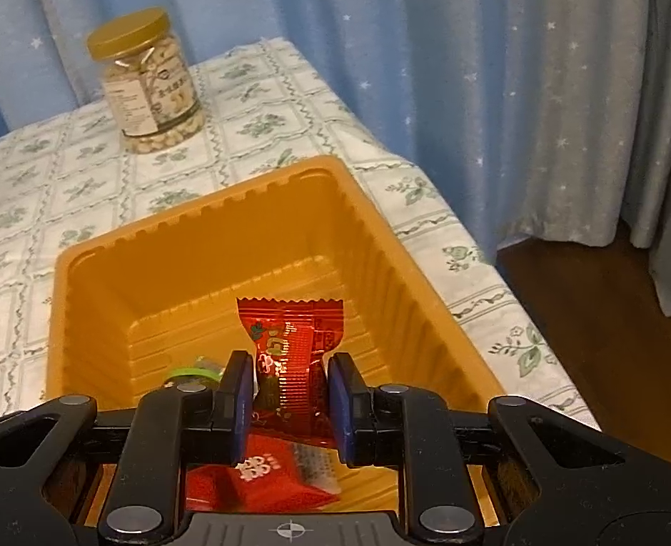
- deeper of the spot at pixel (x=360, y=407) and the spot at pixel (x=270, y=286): The spot at pixel (x=270, y=286)
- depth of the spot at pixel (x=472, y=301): 33.7 cm
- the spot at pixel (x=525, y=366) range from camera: 29.5 cm
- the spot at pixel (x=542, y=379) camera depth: 28.7 cm
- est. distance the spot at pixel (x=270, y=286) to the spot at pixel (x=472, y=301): 14.0 cm
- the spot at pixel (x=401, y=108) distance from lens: 98.0 cm
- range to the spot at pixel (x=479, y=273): 35.3 cm
